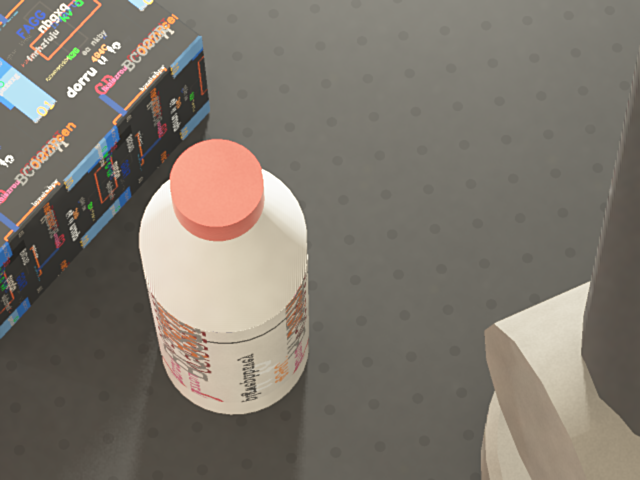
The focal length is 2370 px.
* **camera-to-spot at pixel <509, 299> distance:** 0.907 m
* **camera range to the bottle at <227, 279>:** 0.776 m
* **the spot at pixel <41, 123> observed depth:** 0.860 m
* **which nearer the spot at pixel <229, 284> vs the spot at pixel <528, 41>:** the spot at pixel <229, 284>
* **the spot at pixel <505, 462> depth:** 0.848 m
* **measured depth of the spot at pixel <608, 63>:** 0.943 m
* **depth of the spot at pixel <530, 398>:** 0.772 m
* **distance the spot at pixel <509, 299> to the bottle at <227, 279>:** 0.167 m
